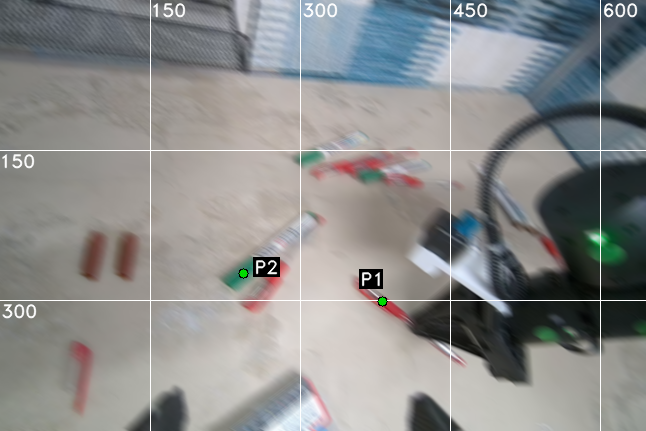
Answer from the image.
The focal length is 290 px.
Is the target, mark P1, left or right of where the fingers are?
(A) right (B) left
A
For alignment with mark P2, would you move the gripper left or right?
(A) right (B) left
B
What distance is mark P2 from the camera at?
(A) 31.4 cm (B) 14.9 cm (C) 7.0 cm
A
